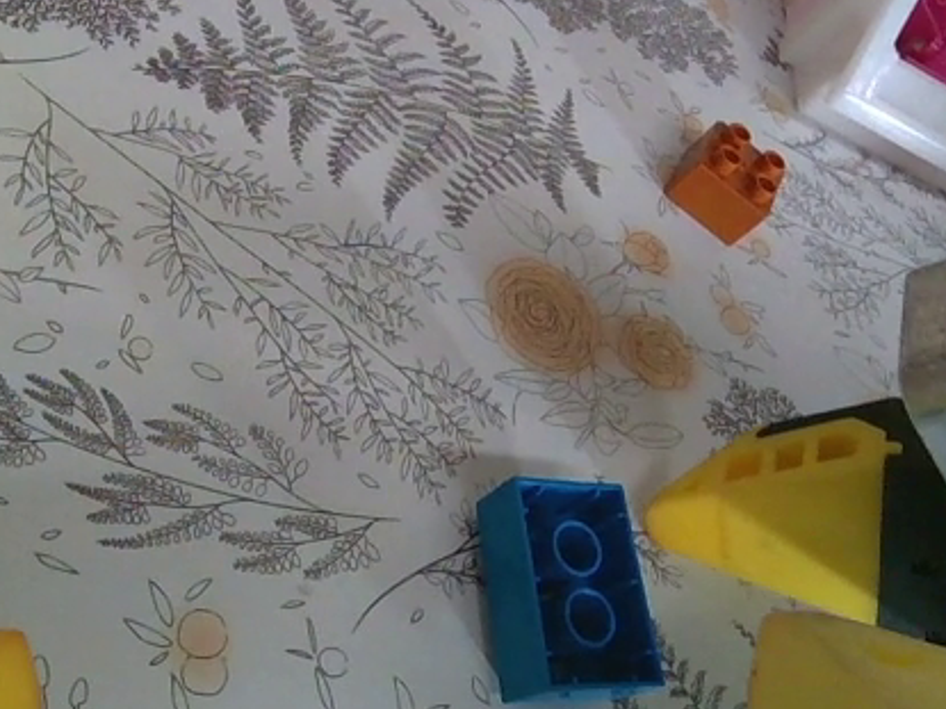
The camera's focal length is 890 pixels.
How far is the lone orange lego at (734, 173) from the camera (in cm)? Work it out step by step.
Real size ~ 3.4 cm
Endpoints: (698, 220), (755, 148)
Size in the image = sqrt((755 - 698)**2 + (220 - 148)**2) = 92 px
Depth = focal length * real size / size in the image = 890 * 3.4 / 92 = 32.9 cm
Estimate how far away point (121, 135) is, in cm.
23.8
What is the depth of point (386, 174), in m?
0.271
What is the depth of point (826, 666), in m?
0.079
